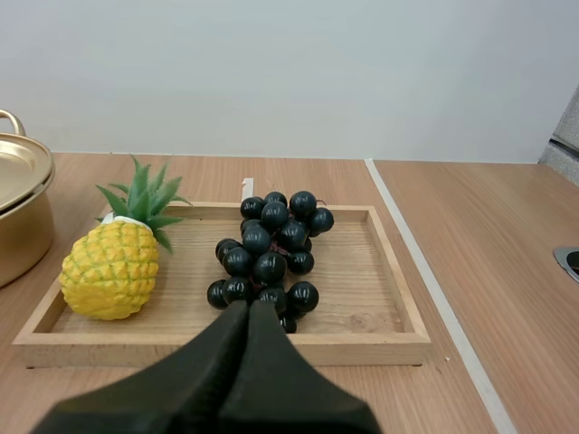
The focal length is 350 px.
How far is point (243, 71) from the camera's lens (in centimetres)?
41.5

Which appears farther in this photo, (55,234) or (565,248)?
(565,248)

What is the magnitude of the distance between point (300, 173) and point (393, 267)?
208 mm

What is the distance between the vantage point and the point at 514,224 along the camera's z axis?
0.385m

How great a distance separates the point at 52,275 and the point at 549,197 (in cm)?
55.1

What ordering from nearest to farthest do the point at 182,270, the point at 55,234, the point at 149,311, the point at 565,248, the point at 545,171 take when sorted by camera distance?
the point at 149,311 → the point at 182,270 → the point at 55,234 → the point at 565,248 → the point at 545,171

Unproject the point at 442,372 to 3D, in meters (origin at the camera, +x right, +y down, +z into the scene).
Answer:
(0.102, 0.103, 0.234)

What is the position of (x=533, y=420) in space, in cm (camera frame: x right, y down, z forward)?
(14.7, 12.2, 21.2)

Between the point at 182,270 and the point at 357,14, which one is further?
the point at 357,14

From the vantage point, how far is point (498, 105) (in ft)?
1.508

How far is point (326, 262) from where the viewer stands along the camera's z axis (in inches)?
12.10

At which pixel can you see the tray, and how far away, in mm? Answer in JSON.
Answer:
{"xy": [181, 312], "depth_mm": 255}

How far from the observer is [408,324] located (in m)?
0.244

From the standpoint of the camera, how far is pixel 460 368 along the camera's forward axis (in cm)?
23.7

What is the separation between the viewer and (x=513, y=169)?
0.498 m

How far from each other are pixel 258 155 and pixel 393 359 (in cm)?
32.8

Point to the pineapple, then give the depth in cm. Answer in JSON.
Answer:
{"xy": [111, 268], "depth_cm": 21.5}

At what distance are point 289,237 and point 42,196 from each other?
203 mm

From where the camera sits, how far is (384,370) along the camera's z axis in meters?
0.234
